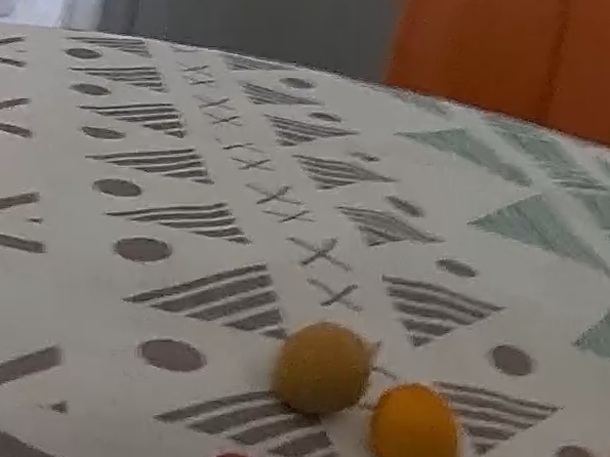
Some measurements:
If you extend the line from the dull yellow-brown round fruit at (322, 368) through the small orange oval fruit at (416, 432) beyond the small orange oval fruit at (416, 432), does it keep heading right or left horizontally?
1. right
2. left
1
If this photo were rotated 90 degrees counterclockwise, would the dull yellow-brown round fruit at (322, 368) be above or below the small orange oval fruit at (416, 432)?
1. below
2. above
1
